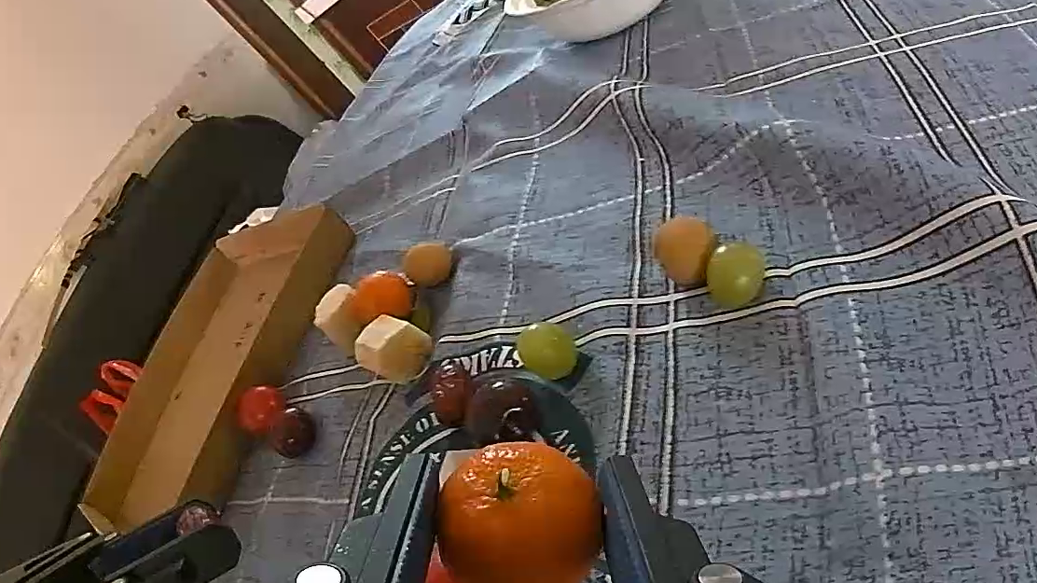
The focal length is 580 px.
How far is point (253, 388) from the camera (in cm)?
35.9
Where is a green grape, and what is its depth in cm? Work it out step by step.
Location: (547, 348)
Endpoints: (517, 351), (575, 351)
Apparent size = 575 - 517 = 58 px
True size ≈ 2.4 cm
Distance = focal length * true size / apparent size = 580 * 2.4 / 58 = 24.0 cm
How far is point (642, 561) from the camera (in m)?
0.085
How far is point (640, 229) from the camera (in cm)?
26.0
